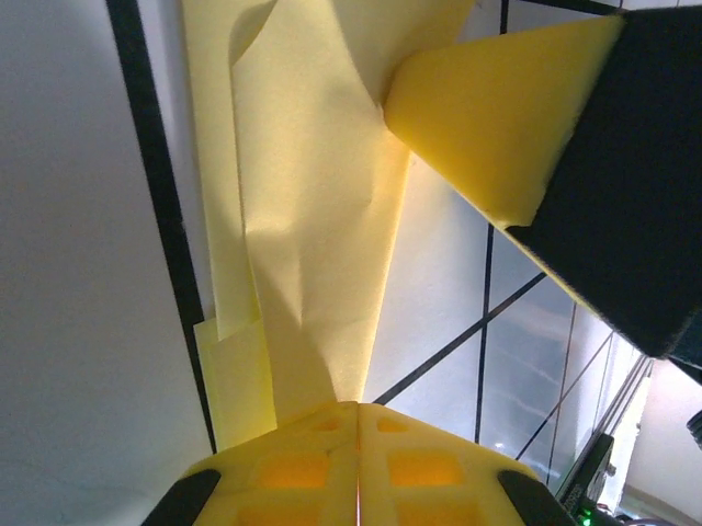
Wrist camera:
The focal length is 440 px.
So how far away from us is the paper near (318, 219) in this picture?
I'd estimate 8.5 cm.
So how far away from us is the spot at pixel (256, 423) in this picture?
I'd estimate 8.6 cm.
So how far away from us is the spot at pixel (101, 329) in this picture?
I'd estimate 6.1 cm.
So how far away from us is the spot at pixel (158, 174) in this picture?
I'd estimate 6.2 cm.
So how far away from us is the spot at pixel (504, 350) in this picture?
I'd estimate 17.2 cm.
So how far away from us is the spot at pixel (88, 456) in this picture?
I'd estimate 6.4 cm.
